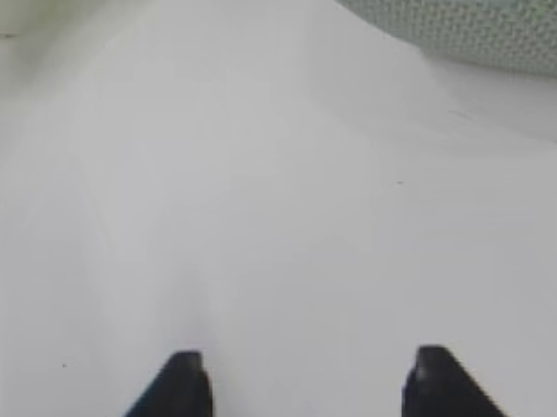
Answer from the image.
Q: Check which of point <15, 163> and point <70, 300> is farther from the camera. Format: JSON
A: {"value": "point <15, 163>"}
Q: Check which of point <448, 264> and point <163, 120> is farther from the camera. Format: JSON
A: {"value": "point <163, 120>"}
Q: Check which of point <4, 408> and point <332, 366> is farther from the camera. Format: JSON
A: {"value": "point <4, 408>"}
